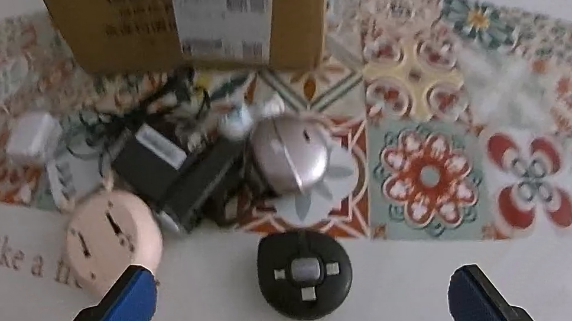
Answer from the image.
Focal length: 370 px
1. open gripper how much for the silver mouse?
2.0 inches.
